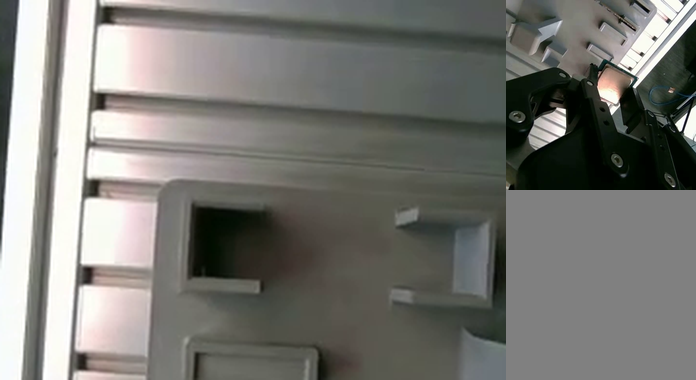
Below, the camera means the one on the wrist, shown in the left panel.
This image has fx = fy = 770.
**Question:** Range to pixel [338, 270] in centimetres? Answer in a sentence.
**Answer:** I'd estimate 34.7cm.

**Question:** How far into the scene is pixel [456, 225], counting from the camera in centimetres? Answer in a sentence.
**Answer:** I'd estimate 32.7cm.

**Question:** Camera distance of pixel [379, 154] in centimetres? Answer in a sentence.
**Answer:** The camera is 36.1cm from pixel [379, 154].

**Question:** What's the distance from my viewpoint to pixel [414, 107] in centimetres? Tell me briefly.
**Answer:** 36.2cm from the camera.

